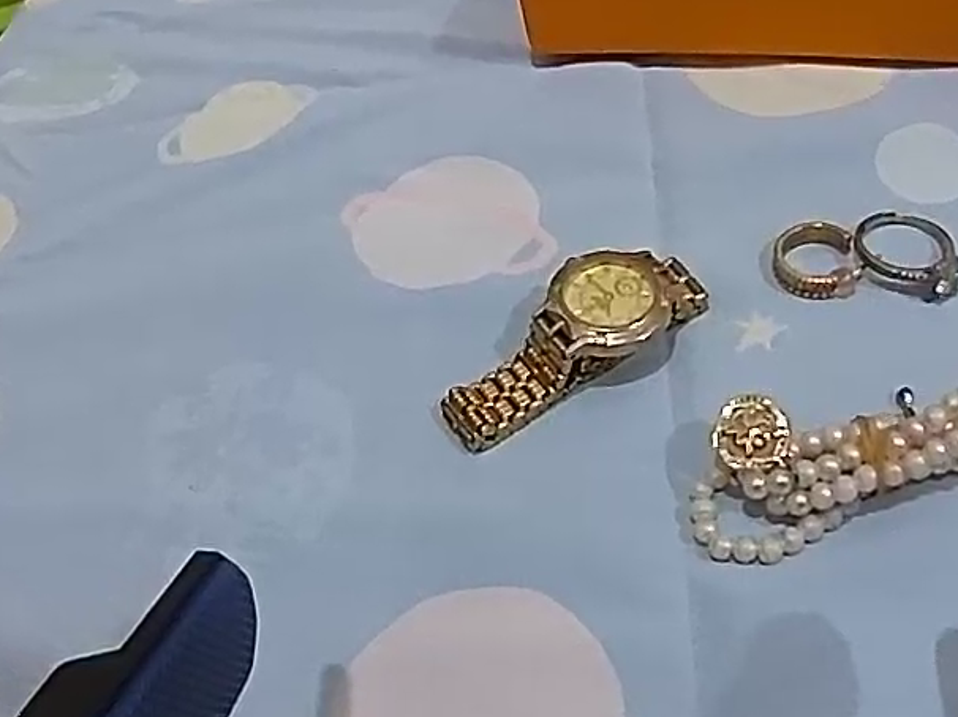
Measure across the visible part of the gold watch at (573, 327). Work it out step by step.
Real size ≈ 5.2 cm
Opposite edges: (439, 417), (673, 261)
Apparent size = √((673 − 439)² + (417 − 261)²) = 281 px
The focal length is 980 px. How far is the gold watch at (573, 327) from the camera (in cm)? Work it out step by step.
Distance from the camera = focal length × real size ÷ apparent size = 980 × 5.2 ÷ 281 = 18.1 cm
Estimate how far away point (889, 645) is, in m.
0.138
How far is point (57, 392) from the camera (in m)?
0.193
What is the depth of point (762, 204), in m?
0.204
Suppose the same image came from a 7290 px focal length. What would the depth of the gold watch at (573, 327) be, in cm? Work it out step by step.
Distance from the camera = focal length × real size ÷ apparent size = 7290 × 5.2 ÷ 281 = 134.9 cm
